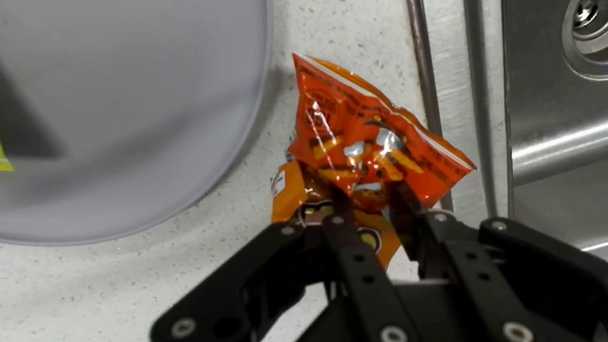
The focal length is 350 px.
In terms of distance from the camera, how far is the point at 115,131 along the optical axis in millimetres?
196

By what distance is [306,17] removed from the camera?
0.582 ft

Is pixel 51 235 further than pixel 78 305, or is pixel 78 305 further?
pixel 78 305

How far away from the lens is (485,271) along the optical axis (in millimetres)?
89

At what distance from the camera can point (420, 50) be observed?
190 millimetres

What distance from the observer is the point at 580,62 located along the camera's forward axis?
0.34m

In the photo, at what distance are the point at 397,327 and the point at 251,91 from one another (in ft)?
0.46

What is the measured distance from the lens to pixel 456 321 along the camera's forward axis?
81mm

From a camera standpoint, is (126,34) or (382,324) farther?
(126,34)

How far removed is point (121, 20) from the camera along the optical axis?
16.9 cm

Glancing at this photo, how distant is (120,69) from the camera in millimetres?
180

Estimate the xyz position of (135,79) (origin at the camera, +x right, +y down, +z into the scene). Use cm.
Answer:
(-9.1, -4.6, 18.3)

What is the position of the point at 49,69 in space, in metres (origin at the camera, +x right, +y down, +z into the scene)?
(-0.132, -0.050, 0.177)

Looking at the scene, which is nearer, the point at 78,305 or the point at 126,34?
the point at 126,34

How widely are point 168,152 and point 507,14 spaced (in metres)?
0.31

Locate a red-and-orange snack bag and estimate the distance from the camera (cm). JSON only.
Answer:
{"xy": [365, 147], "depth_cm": 14.9}

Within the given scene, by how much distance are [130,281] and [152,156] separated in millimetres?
109

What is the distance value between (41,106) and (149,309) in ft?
0.55
